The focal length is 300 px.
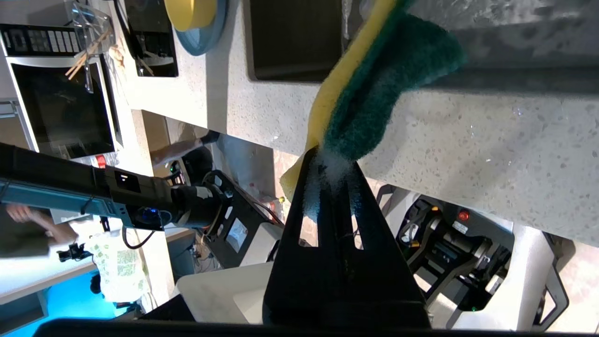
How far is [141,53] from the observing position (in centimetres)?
82.8

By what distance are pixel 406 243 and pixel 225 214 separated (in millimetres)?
701

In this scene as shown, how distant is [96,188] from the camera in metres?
0.47

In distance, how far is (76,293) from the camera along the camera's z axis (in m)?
4.05

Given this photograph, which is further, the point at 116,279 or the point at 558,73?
the point at 116,279

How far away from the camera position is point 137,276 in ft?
5.05

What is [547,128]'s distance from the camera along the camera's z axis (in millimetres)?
211

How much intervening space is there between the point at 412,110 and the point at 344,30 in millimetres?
337

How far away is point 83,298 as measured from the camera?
4.10 meters

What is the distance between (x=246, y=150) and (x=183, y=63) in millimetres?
1613

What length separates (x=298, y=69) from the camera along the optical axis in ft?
1.73

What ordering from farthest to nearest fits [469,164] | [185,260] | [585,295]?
[185,260]
[585,295]
[469,164]

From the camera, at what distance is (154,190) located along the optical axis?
550 millimetres

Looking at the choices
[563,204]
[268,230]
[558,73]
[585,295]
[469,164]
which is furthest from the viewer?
[585,295]

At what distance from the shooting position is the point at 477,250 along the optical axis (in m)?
0.93

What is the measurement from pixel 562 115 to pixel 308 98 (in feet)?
0.83

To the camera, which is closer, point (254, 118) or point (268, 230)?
point (254, 118)

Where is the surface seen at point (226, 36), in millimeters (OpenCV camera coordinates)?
(-124, -224, 497)

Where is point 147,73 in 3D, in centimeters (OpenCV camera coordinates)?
(-42.9, -27.2, 83.4)

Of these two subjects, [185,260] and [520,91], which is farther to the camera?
[185,260]

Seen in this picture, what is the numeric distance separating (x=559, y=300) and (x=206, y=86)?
102.2 centimetres

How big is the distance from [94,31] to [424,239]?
1340 mm

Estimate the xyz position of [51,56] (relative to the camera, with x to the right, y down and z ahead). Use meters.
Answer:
(-0.882, -0.405, 1.052)
